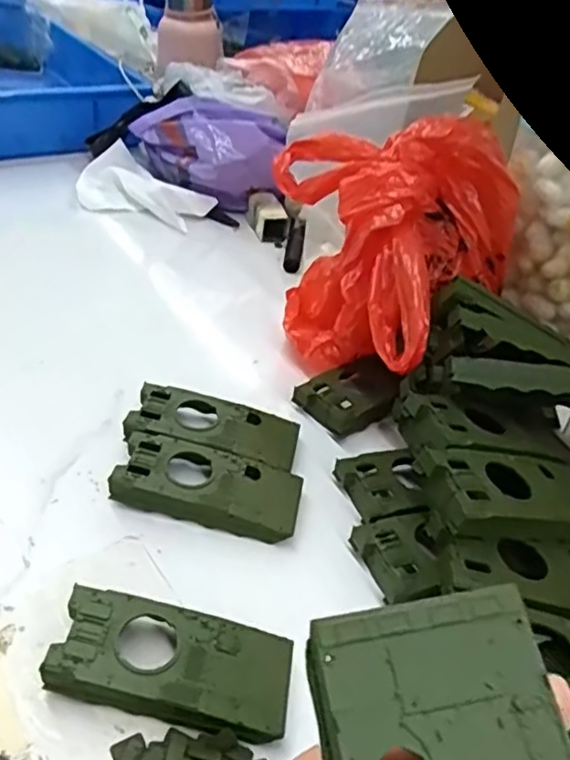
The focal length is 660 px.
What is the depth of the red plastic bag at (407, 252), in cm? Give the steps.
Opposite edges: (409, 125), (407, 372)
Physical size ~ 17.0 cm
Apparent size = sqrt((409 - 407)**2 + (372 - 125)**2) = 247 px
Depth = focal length * physical size / apparent size = 660 * 17.0 / 247 = 45.4 cm
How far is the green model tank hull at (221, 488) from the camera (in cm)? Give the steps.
Opposite edges: (112, 471), (296, 520)
Physical size ~ 10.9 cm
Apparent size = sqrt((296 - 112)**2 + (520 - 471)**2) = 190 px
Depth = focal length * physical size / apparent size = 660 * 10.9 / 190 = 37.9 cm
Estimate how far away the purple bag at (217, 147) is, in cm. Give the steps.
Opposite edges: (128, 129), (272, 168)
Physical size ~ 15.5 cm
Apparent size = sqrt((272 - 128)**2 + (168 - 129)**2) = 149 px
Depth = focal length * physical size / apparent size = 660 * 15.5 / 149 = 68.7 cm
